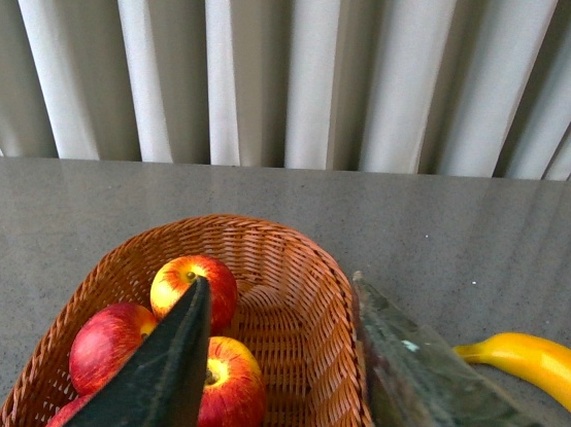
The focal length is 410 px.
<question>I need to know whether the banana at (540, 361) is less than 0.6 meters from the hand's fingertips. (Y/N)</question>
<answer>Y</answer>
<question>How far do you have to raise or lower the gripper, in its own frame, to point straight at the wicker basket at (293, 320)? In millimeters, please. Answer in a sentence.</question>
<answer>The gripper's vertical error to the wicker basket at (293, 320), expressed in its own frame, is 221 millimeters down.</answer>
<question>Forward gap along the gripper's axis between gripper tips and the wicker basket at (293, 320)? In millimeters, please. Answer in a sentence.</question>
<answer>For the fingertips to be even with the wicker basket at (293, 320), the arm must advance 204 millimeters.</answer>
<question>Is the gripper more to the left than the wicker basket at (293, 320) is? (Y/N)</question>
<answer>Y</answer>
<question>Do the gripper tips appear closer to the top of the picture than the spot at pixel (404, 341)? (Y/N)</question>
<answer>Y.</answer>
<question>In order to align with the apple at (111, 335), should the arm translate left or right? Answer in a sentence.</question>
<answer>To grasp the apple at (111, 335), the jaws have to slide left.</answer>
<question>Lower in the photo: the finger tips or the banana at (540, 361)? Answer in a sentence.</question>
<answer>The banana at (540, 361) is lower in the photo.</answer>
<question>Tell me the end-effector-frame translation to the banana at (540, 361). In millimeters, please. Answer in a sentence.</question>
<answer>The TCP reaches the banana at (540, 361) after a tool-frame translation of 236 millimeters right, 208 millimeters down and 145 millimeters forward.</answer>
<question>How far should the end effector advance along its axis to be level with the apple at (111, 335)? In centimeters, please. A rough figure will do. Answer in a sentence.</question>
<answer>The axial distance from the jaws to the apple at (111, 335) is 12 centimeters.</answer>
